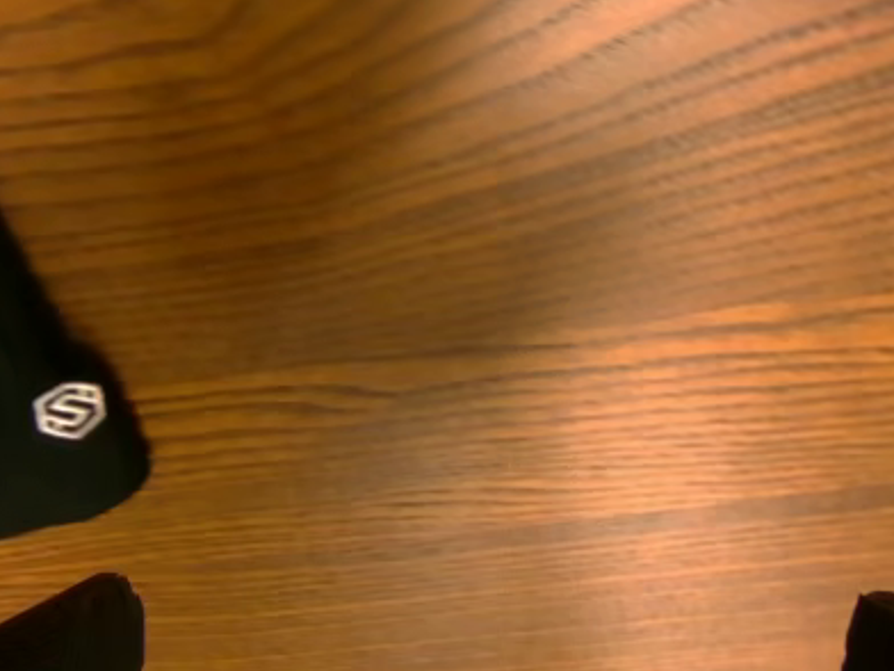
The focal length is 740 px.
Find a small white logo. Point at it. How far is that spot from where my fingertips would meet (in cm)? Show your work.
Where the fingertips would meet: at (492, 618), depth ≈ 9.5 cm
Small white logo: at (69, 407), depth ≈ 22.2 cm
Forward = object depth - fingertip depth = 22.2 - 9.5 = 12.7 cm
Right of the fingertips ≈ -12.9 cm
Down from the fingertips ≈ -1.8 cm
Straight-line distance = √(forward² + right² + down²) = √(12.7² + (-12.9)² + (-1.8)²) = 18.2 cm
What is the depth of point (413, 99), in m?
0.201
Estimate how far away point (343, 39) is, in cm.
19.4
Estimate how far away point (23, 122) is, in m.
0.201
